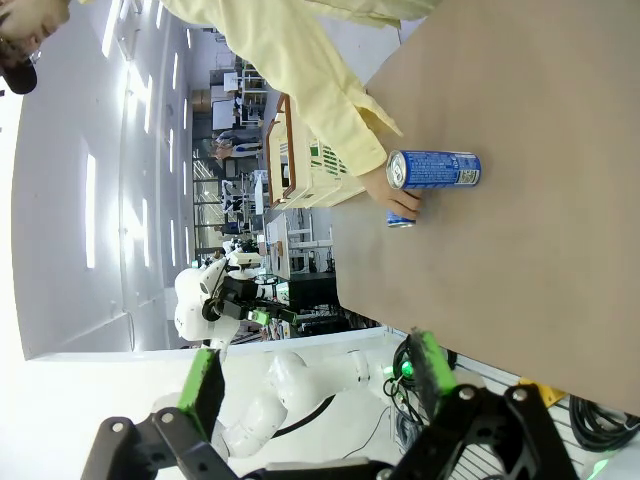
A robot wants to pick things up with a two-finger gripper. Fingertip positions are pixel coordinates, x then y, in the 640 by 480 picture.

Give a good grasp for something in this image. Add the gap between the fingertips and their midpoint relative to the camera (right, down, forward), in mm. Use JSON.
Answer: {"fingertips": [[415, 144], [415, 195]], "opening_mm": 70, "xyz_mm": [132, -106, 474]}

